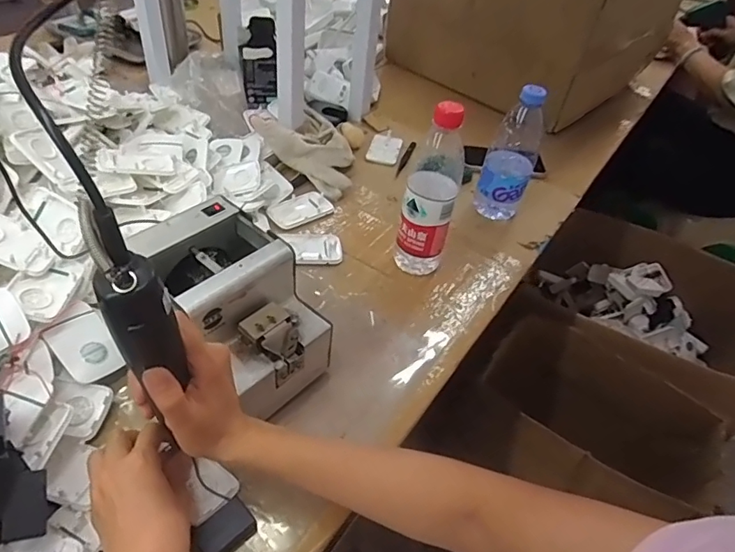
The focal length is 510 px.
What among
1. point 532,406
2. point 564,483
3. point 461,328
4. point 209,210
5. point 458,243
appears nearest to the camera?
point 209,210

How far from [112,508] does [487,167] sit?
0.647 metres

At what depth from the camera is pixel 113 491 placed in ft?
1.216

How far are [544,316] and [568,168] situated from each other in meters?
0.348

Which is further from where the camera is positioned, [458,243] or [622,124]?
[622,124]

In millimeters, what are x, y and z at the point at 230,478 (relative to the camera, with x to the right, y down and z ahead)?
(-128, 188, 461)

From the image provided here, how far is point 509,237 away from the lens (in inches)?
31.15

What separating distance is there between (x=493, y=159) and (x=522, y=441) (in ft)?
1.858

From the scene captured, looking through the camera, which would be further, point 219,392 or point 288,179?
point 288,179

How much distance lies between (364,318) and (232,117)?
484 millimetres

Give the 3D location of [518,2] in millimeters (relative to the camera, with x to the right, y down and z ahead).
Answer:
(273, -496, 950)

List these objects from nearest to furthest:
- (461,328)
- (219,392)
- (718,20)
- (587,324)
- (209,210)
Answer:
(219,392) → (209,210) → (461,328) → (587,324) → (718,20)

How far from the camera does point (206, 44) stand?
1216 mm

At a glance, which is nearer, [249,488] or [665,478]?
[249,488]

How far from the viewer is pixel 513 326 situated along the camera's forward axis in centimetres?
129.7

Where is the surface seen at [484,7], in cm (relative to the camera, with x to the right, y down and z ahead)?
(22.8, -52.4, 101.9)

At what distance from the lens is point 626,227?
1516mm

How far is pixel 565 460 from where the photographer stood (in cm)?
98.0

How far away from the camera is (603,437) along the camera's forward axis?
1.255 m

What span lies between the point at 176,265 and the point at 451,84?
87.9 centimetres

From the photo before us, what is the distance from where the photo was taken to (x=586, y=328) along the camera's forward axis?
118.7 cm

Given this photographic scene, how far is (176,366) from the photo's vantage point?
350mm

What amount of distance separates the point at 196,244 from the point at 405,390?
278mm
